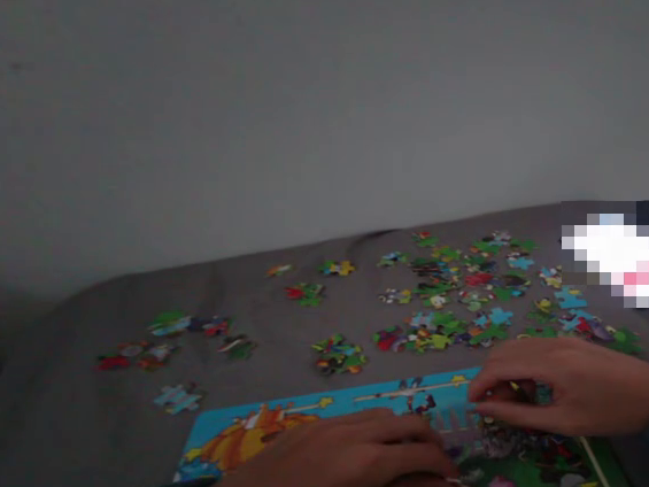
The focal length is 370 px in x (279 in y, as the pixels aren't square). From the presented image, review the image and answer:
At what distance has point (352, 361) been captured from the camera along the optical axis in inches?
12.76

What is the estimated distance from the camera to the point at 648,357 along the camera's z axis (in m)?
0.222

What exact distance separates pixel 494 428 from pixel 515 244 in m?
0.287

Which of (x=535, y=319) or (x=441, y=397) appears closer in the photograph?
(x=441, y=397)

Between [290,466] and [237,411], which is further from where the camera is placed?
[237,411]

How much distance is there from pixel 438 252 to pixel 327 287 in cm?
13.8

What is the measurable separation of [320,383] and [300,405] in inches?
1.06

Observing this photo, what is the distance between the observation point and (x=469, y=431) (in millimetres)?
222

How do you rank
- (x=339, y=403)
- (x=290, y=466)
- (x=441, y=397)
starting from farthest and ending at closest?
(x=339, y=403), (x=441, y=397), (x=290, y=466)

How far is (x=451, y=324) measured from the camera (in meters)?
0.327

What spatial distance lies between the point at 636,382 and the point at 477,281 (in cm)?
23.5

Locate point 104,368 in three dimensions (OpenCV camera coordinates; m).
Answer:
(-0.188, 0.153, 0.407)

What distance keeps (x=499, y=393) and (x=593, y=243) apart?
0.272 m

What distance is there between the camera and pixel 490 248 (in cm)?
41.6

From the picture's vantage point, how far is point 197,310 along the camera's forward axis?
45.0cm

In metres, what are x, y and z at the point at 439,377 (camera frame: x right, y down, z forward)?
(0.085, 0.143, 0.276)

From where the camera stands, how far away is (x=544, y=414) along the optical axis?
163 mm

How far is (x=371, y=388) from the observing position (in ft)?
0.963

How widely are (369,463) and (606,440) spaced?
17.8cm

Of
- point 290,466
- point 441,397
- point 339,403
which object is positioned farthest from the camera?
point 339,403

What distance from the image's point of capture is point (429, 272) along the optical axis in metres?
0.408

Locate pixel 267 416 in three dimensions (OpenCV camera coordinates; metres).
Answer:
(-0.048, 0.179, 0.298)
